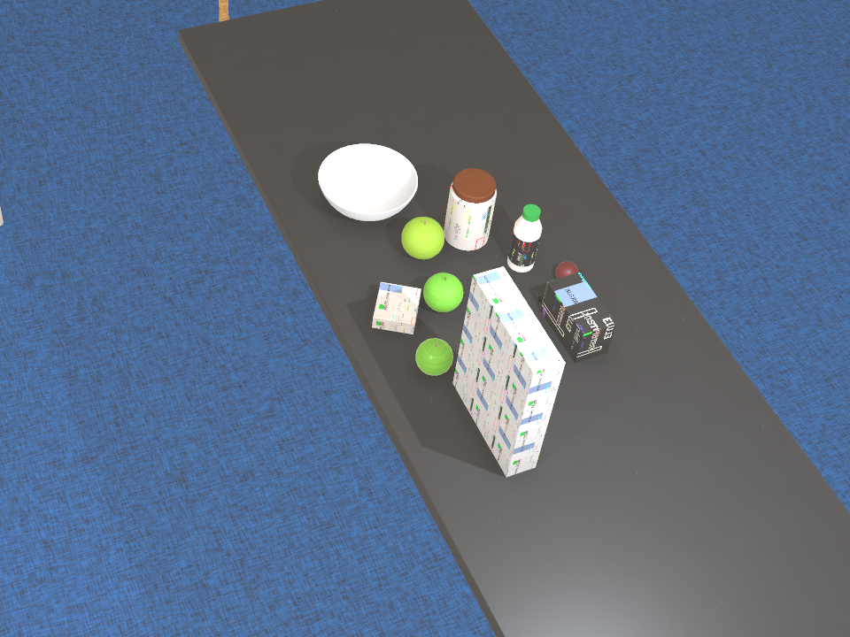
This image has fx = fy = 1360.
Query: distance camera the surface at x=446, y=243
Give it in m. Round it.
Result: approximately 2.4 m
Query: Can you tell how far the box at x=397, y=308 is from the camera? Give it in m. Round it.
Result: approximately 2.3 m
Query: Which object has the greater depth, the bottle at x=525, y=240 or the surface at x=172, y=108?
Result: the surface at x=172, y=108
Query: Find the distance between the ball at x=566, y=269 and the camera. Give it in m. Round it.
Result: approximately 2.4 m
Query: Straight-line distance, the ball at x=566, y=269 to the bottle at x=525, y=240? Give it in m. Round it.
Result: approximately 0.1 m
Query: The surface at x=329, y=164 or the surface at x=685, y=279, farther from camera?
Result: the surface at x=685, y=279
